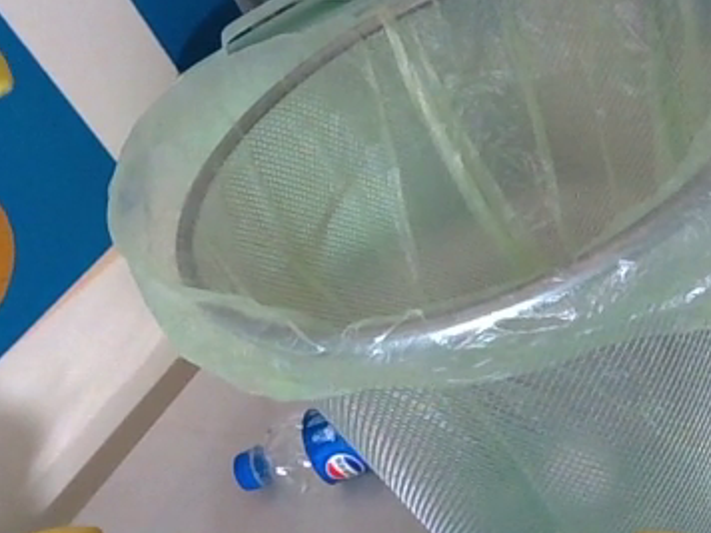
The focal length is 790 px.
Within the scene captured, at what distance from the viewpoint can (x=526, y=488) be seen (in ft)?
1.012

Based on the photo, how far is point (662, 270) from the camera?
0.221 meters

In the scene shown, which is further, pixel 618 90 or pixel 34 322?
pixel 34 322

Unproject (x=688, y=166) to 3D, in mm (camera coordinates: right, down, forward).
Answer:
(100, -30, 235)

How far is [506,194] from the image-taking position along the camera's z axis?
486mm

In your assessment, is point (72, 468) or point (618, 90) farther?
point (72, 468)

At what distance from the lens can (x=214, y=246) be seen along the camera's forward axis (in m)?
0.366

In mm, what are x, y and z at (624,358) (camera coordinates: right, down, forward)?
(89, 30, 258)

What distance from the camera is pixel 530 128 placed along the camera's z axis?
45.8 cm

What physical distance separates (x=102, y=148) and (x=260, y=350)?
1.697 ft

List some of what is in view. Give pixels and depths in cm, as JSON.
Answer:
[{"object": "bin", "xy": [600, 458], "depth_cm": 29.2}]

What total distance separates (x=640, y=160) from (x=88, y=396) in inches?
21.56

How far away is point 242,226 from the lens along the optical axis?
396 millimetres

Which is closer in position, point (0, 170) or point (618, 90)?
point (618, 90)

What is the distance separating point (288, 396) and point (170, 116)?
0.173 m

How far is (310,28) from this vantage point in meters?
0.436

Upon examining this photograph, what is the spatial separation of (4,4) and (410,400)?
54.5cm

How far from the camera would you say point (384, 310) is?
477 millimetres
